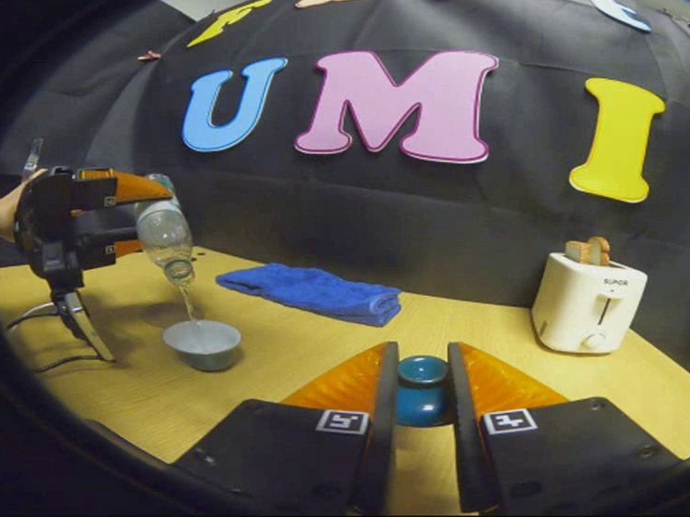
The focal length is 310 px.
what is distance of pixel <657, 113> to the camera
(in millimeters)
Maybe 261 mm.
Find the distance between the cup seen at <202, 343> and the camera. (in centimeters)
The camera is 30.5 cm from the cup seen at <202, 343>.
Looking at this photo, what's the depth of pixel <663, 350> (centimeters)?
I'd estimate 34.0 cm.
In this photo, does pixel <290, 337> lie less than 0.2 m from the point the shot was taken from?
no
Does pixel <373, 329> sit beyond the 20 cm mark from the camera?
yes
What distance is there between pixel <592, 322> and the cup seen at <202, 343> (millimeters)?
477 mm or so.
